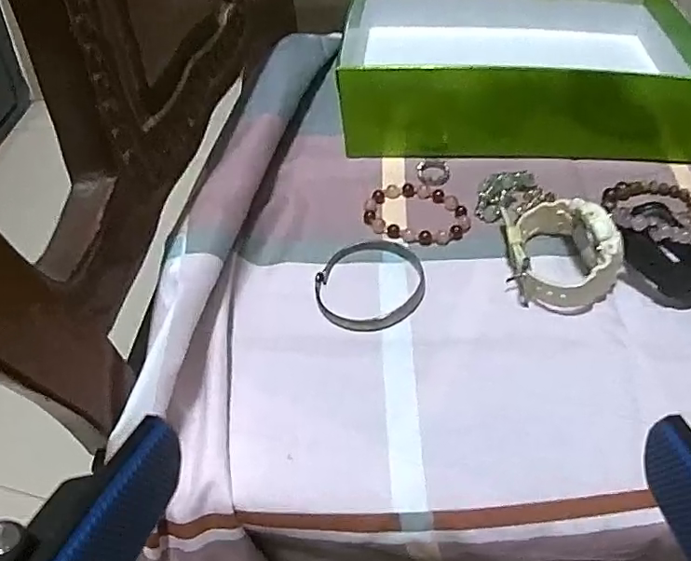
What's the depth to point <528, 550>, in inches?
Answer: About 9.1 in
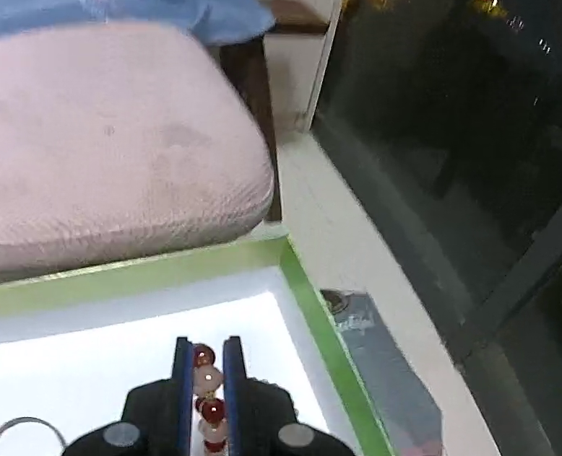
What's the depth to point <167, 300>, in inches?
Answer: About 12.1 in
